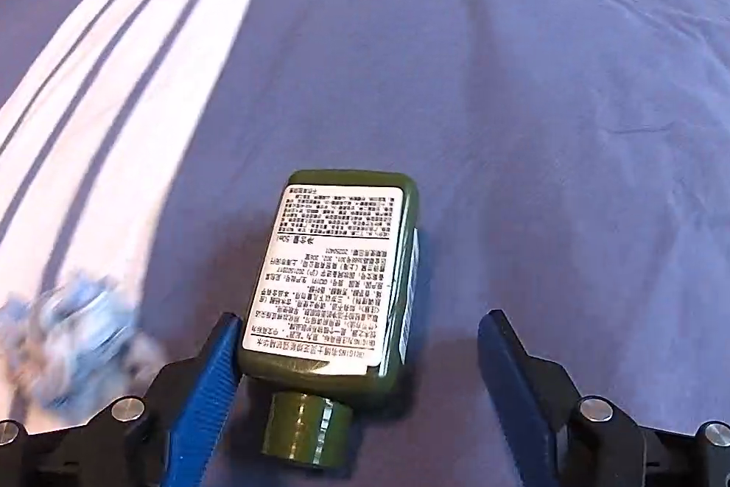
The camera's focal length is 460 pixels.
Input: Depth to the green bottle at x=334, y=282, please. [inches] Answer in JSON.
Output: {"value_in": 4.4}
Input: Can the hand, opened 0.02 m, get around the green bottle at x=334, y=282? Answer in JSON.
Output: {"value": false}
